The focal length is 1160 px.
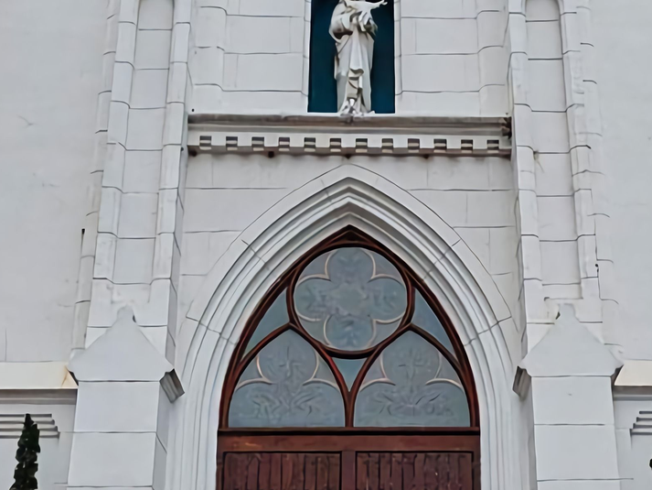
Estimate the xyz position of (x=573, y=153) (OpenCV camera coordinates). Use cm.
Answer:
(193, -71, 905)

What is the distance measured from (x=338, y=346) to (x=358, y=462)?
0.94 meters

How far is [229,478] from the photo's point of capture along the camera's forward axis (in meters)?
8.62

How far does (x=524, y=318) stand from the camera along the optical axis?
8474mm

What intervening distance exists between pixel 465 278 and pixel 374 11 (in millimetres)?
2947

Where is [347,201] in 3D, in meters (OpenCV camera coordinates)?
(0.18, -0.35, 9.40)

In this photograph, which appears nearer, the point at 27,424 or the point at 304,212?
the point at 27,424

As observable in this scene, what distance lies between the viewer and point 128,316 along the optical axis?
825 cm

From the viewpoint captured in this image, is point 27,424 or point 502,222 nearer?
point 27,424

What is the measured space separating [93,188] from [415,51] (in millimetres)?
3006

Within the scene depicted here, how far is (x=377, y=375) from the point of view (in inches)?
353

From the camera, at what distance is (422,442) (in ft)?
28.5

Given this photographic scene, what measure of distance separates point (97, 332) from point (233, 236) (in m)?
1.41

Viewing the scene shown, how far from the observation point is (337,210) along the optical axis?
940 cm

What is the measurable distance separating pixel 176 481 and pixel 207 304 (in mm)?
1397

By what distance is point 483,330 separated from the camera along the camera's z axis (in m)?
8.92

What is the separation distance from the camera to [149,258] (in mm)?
8725

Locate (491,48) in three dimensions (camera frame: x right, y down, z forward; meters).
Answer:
(1.43, -1.69, 10.04)

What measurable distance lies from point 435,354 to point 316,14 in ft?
11.3

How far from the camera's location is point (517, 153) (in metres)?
9.09
